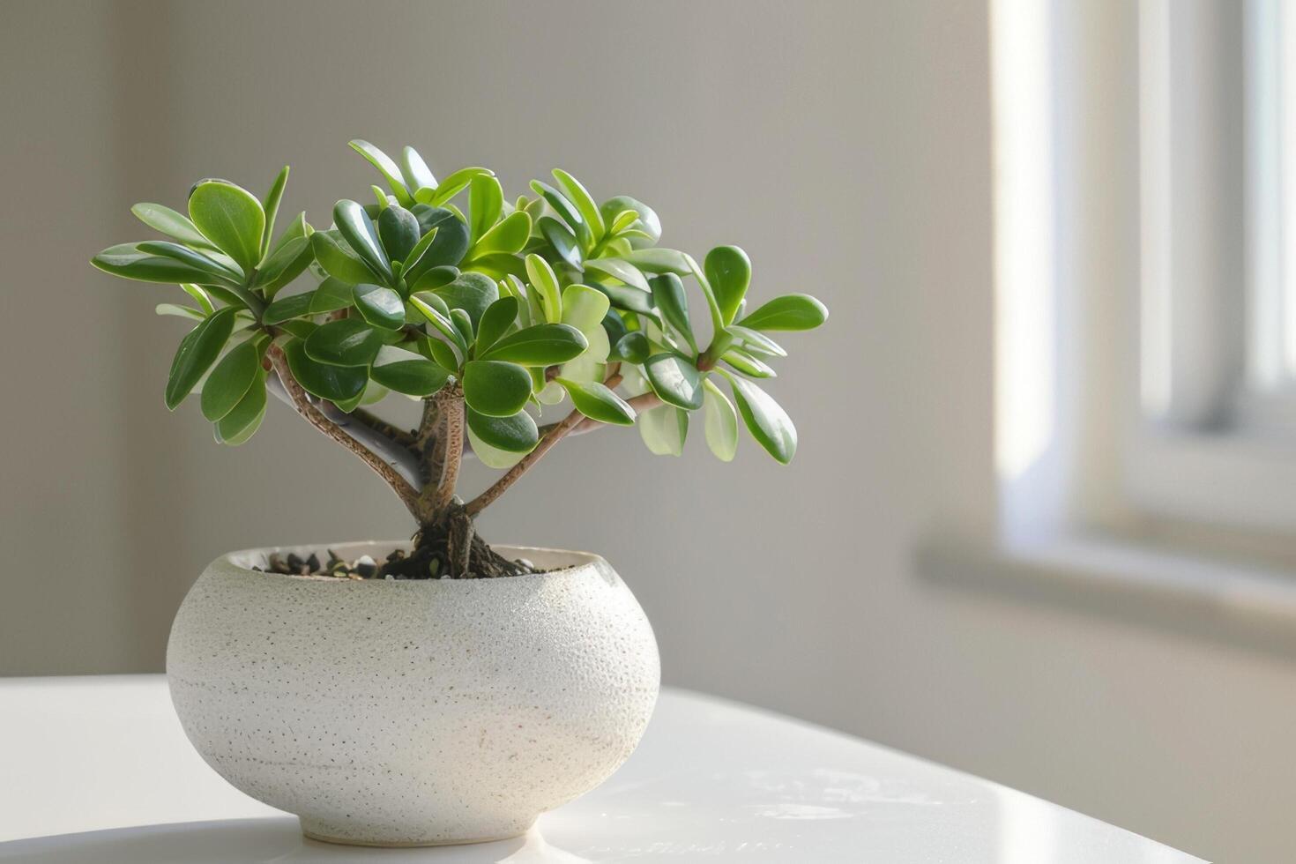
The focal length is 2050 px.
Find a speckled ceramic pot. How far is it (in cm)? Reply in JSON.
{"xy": [413, 690], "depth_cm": 60.1}
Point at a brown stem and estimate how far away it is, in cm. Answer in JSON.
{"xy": [339, 433], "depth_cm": 65.3}
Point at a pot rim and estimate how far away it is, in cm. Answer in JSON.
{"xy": [359, 547], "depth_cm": 70.4}
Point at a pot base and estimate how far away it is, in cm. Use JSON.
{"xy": [375, 842], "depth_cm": 63.8}
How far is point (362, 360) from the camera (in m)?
0.588
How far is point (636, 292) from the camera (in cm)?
64.9
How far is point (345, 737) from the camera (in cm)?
60.3
